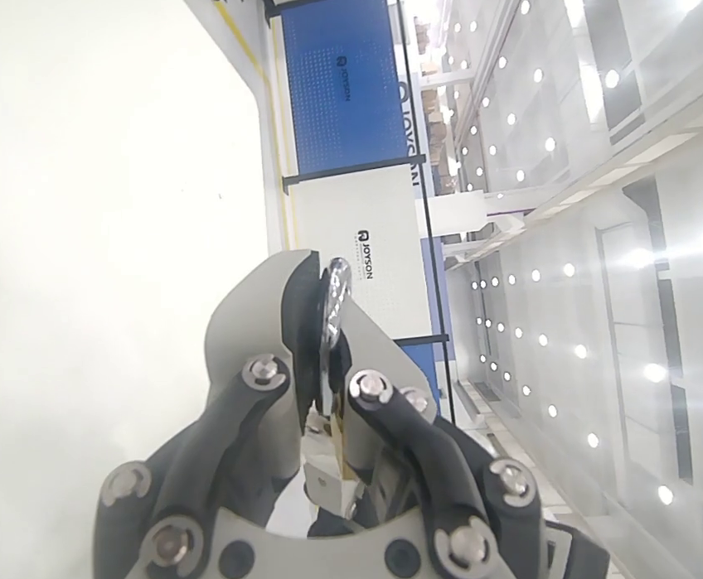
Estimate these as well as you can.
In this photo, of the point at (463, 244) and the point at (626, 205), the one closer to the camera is the point at (626, 205).
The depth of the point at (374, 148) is 3.37 metres.
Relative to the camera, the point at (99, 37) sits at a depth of 0.31 metres.
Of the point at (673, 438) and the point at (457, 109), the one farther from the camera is the point at (457, 109).
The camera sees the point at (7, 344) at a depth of 0.22 metres.
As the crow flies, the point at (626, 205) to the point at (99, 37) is 5.57 metres.
